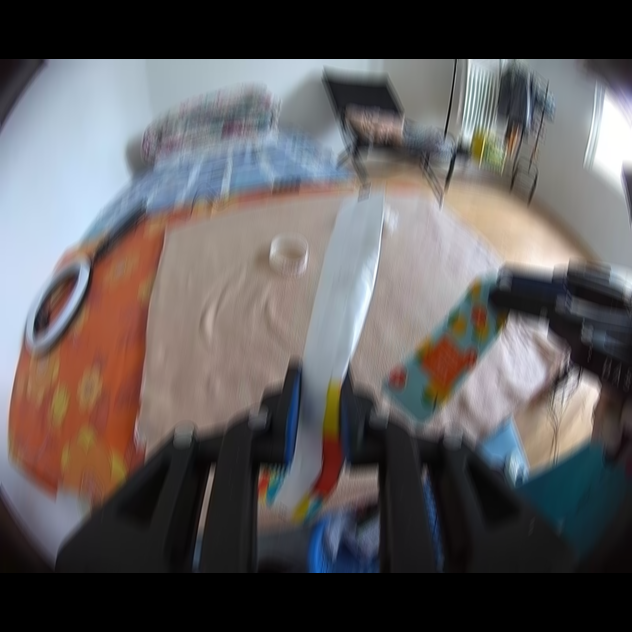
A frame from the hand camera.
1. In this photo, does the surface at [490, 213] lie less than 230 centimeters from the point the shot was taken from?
Yes.
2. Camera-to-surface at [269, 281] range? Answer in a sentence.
From the lens, the surface at [269, 281] is about 33 centimeters away.
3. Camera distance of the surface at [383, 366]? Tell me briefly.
The surface at [383, 366] is at a depth of 25 centimeters.
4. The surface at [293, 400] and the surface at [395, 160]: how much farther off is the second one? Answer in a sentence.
Along the optical axis, the surface at [395, 160] is offset behind the surface at [293, 400] by 158 centimeters.
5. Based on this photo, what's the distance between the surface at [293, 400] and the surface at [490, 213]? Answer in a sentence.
The real-world distance between the surface at [293, 400] and the surface at [490, 213] is approximately 182 centimeters.
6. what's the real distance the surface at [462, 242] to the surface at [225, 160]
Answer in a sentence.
Measured point to point, the surface at [462, 242] and the surface at [225, 160] are 93 centimeters apart.
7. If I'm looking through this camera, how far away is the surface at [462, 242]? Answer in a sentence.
Relative to the camera, the surface at [462, 242] sits at a depth of 43 centimeters.
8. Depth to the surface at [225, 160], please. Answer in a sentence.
The range from the camera to the surface at [225, 160] is 83 centimeters.
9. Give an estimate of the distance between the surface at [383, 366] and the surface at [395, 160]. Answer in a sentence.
From the surface at [383, 366] to the surface at [395, 160] it is 199 centimeters.
